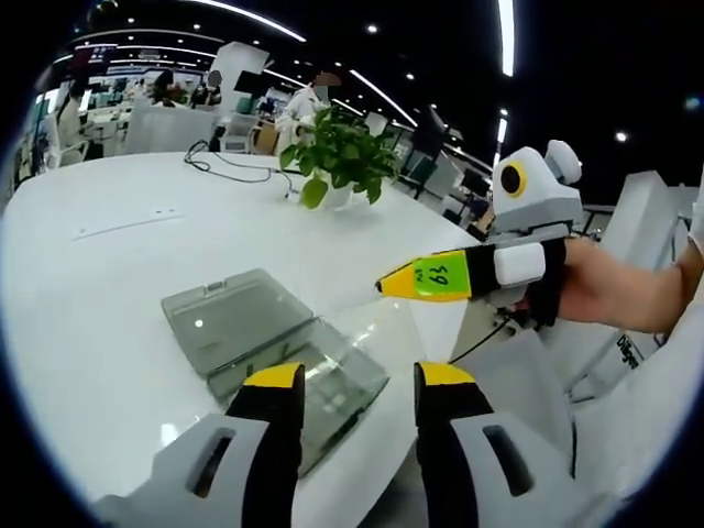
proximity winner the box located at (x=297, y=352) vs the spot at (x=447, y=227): box located at (x=297, y=352)
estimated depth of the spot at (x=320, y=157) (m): 0.58
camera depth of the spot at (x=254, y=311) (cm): 26
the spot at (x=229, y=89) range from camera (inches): 96
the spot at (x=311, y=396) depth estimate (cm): 22
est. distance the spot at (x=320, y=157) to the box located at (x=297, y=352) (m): 0.51
